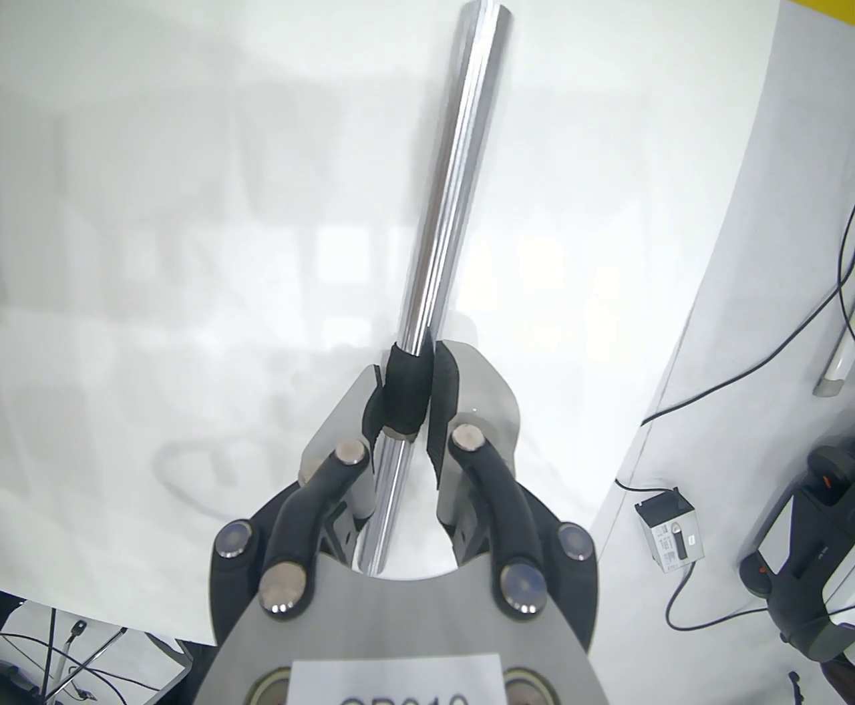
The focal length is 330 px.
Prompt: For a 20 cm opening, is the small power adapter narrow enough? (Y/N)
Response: Y

